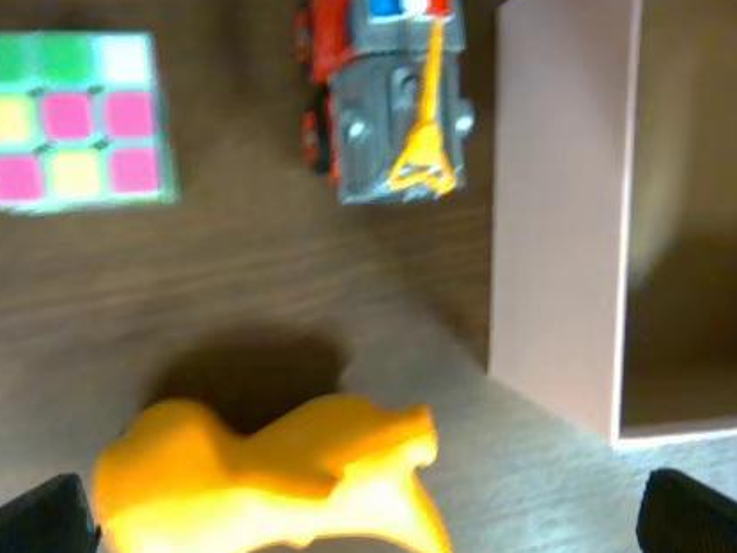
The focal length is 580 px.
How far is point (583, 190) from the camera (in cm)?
21.6
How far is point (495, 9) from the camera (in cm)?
28.5
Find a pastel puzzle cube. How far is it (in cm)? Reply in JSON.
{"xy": [64, 94], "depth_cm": 19.4}
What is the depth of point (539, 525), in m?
0.33
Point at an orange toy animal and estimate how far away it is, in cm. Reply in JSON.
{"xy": [211, 493], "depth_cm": 21.8}
